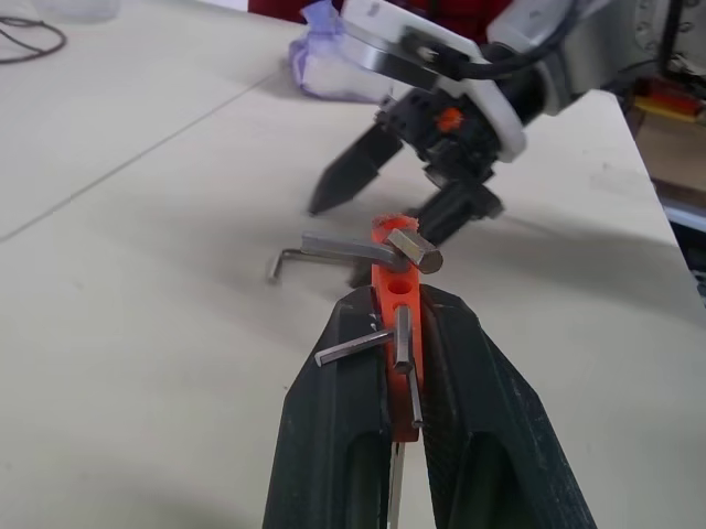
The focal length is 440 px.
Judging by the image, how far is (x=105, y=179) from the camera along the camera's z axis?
11.26 inches

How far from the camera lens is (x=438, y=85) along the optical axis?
223mm

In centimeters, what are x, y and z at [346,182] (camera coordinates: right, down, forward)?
(-0.4, -5.3, 27.7)

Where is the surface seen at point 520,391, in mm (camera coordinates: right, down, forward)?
(25, 19, 66)

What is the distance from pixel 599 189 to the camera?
1.199 ft

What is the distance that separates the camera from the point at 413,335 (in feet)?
0.254

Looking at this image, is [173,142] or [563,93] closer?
[563,93]

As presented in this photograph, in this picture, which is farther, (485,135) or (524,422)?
(485,135)

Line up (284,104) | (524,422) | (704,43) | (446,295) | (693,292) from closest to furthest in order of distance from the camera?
(524,422), (446,295), (704,43), (693,292), (284,104)

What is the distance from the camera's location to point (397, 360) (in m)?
0.071

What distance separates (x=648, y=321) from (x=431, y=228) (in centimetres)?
14.0

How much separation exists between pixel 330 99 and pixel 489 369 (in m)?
0.412

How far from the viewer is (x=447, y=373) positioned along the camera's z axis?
6.6cm

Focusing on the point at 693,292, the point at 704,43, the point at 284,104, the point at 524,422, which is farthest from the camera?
the point at 284,104

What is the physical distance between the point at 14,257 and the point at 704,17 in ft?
1.186

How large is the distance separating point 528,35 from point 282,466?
0.242 metres

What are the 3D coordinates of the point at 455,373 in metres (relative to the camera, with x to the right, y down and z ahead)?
(0.015, 0.016, 0.066)

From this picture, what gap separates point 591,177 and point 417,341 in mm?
375

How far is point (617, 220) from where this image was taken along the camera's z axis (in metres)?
0.329

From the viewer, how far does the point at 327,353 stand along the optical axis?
68 millimetres

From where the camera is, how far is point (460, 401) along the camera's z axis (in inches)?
2.45

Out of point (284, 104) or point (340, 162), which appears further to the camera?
point (284, 104)

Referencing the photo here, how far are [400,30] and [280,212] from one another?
131 mm
